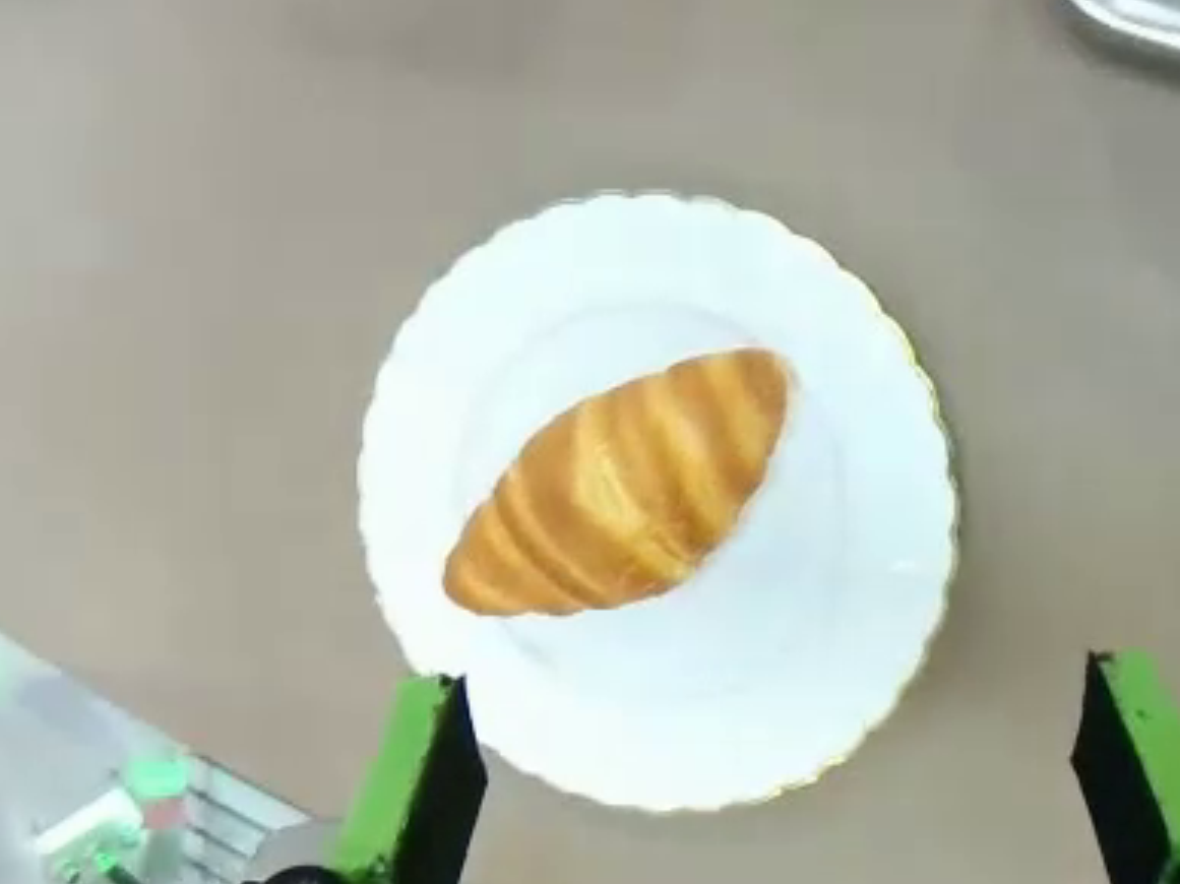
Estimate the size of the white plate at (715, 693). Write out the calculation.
Actual span ≈ 22.1 cm
Opposite edges: (658, 196), (658, 809)
Span in the image = 809 - 196 = 613 px
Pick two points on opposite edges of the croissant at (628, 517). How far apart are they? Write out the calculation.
Actual span ≈ 6.7 cm
Opposite edges: (585, 401), (657, 592)
Span in the image = sqrt((657 - 585)^2 + (592 - 401)^2) = 204 px
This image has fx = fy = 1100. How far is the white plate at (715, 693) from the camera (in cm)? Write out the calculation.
Depth = focal length * actual span / span in the image = 1100 * 22.1 / 613 = 39.7 cm
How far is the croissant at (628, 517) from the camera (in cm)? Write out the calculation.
Depth = focal length * actual span / span in the image = 1100 * 6.7 / 204 = 36.1 cm
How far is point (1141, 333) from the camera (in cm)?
35.1
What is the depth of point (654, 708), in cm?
39.0
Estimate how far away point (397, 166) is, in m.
0.41
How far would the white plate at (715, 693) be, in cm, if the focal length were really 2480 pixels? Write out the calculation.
Depth = focal length * actual span / span in the image = 2480 * 22.1 / 613 = 89.4 cm
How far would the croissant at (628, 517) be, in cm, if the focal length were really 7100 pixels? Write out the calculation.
Depth = focal length * actual span / span in the image = 7100 * 6.7 / 204 = 233.2 cm
